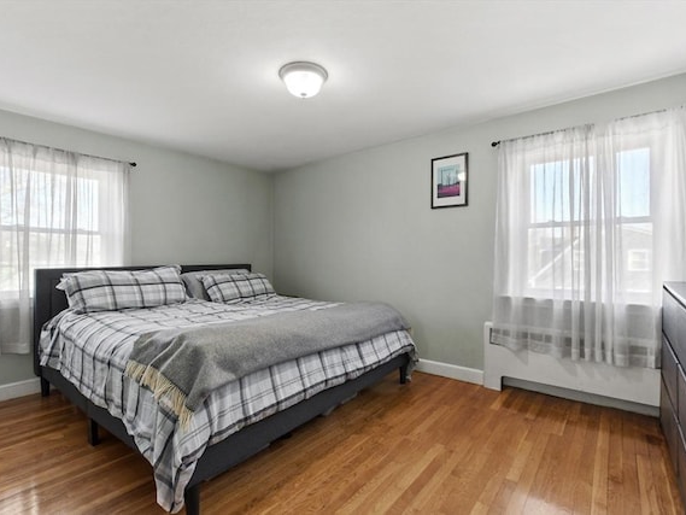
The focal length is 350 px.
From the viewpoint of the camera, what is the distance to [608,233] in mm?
2392

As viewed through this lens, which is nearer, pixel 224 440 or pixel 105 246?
pixel 224 440

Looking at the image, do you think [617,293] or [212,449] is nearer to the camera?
[212,449]

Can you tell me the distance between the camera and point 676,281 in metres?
2.13

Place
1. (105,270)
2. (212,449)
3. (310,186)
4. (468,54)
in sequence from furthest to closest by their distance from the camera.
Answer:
(310,186)
(105,270)
(468,54)
(212,449)

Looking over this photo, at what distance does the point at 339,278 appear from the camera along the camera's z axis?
13.4ft

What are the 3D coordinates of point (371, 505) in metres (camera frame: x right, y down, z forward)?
(0.13, 1.10, 1.55)

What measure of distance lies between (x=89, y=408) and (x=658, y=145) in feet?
12.6

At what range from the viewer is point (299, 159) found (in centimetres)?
420

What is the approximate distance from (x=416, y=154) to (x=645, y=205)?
183 cm

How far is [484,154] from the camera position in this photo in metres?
3.04

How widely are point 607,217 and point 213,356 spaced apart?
2623mm

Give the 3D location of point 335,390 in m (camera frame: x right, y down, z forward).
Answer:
(-0.05, 0.85, 2.26)

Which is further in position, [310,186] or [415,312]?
[310,186]

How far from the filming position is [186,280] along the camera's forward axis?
353 centimetres

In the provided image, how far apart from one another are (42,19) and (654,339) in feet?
12.8

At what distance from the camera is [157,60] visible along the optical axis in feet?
6.84

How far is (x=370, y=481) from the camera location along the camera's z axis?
172 cm

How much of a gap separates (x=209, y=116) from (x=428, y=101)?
1.78 metres

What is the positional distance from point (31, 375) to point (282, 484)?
256 cm

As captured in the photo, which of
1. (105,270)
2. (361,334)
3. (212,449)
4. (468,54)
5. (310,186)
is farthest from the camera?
(310,186)

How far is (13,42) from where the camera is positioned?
6.23 ft

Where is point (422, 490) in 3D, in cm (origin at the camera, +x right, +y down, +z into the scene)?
(38, 110, 166)
